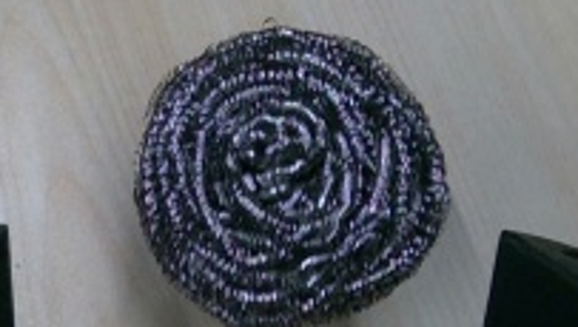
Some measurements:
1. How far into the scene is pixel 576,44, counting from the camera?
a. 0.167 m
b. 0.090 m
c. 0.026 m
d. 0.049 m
a
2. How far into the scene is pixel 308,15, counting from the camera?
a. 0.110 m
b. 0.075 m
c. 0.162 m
c
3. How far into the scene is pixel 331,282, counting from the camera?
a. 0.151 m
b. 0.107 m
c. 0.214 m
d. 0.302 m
b
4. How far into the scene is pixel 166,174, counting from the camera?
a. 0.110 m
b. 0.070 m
a
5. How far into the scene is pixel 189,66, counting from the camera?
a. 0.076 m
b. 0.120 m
b
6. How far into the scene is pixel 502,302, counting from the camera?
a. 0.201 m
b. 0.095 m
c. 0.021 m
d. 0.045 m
b
